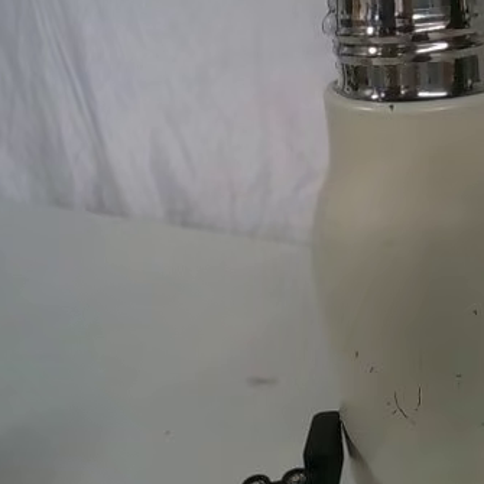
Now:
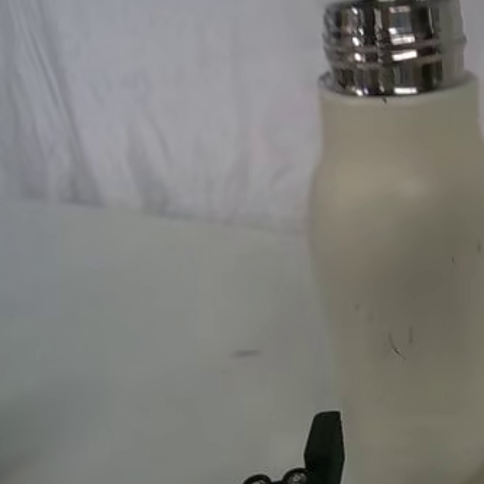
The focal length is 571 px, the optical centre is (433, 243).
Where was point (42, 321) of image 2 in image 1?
[51, 338]
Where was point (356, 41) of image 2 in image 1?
[370, 30]
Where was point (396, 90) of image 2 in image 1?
[420, 92]
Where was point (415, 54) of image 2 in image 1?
[445, 46]
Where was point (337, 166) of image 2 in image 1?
[345, 190]
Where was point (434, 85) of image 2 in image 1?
[468, 87]
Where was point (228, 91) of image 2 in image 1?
[252, 97]
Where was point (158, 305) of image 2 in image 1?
[171, 323]
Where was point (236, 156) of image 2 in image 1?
[259, 165]
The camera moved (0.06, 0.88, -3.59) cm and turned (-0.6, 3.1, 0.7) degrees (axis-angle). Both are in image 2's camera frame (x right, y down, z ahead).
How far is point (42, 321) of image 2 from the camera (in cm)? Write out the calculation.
In image 1: (51, 338)
Lens distortion: small
Corrected for the turn = (51, 338) rotated by (0.6, -3.1, -0.7) degrees = (7, 340)
Shift in x = 7 − 42 = -35 px
Pixels from centre = 7 − 433 = -426 px
Depth = (focal length × move right − pixels from centre × move ahead) ÷ shift = (571 × 0.06 − (-426) × (-3.59)) ÷ (-35) = (34.26 − 1529.34) ÷ (-35) = -1495.08 ÷ (-35) = 42.7 cm
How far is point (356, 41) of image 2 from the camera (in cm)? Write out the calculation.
In image 1: (370, 30)
Lens distortion: small
Corrected for the turn = (370, 30) rotated by (0.6, -3.1, -0.7) degrees = (336, 22)
Shift in x = 336 − 356 = -20 px
Pixels from centre = 336 − 433 = -97 px
Depth = (focal length × move right − pixels from centre × move ahead) ÷ shift = (571 × 0.06 − (-97) × (-3.59)) ÷ (-20) = (34.26 − 348.23) ÷ (-20) = -313.97 ÷ (-20) = 15.7 cm
